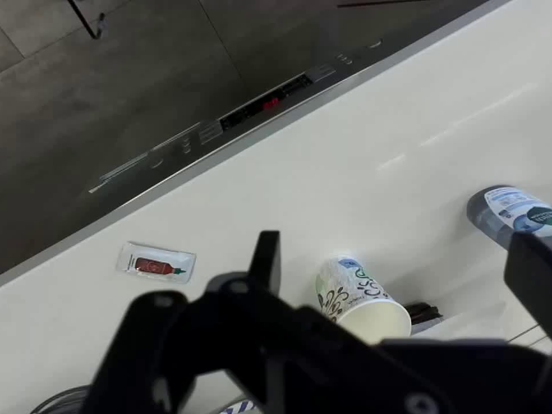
depth at the sauce packet @ (155,264):
45.2 centimetres
depth reading for the spot at (146,104):
113.8 centimetres
camera depth of the spot at (27,93):
109.2 centimetres
the spot at (14,180) depth value:
116.9 centimetres
measured distance the spot at (283,315) to the sauce packet @ (155,264):
37.8 centimetres
